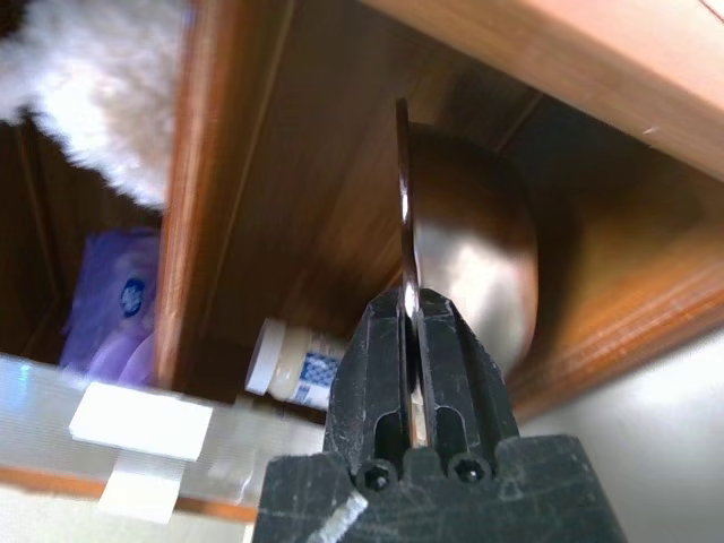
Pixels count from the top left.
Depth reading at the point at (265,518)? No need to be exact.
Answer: Depth: 6cm.
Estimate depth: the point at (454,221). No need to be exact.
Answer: Somewhere near 12cm.
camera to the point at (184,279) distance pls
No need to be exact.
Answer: I'd estimate 16cm.
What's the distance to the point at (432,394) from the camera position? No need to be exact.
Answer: Depth: 8cm.
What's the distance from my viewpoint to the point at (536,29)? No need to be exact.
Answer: Looks like 8cm.
